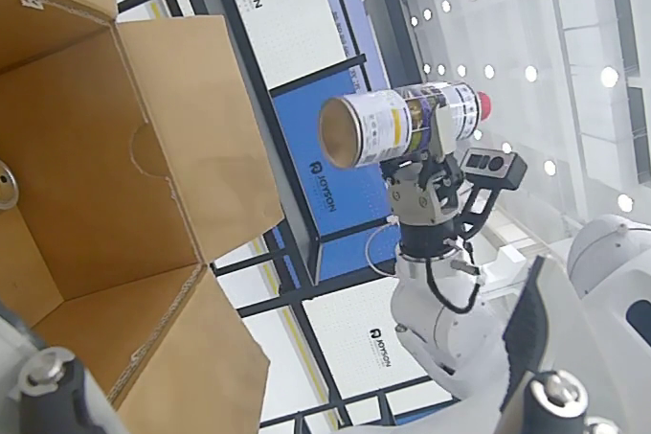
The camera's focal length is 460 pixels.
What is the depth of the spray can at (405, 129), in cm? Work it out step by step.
Physical size ≈ 6.3 cm
Endpoints: (399, 88), (410, 155)
Size in pixels = √((410 − 399)² + (155 − 88)²) = 68 px
Depth = focal length × physical size / size in pixels = 460 × 6.3 / 68 = 42.6 cm
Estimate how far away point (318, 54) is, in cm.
294.9
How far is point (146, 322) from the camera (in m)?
0.338
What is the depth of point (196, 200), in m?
0.442
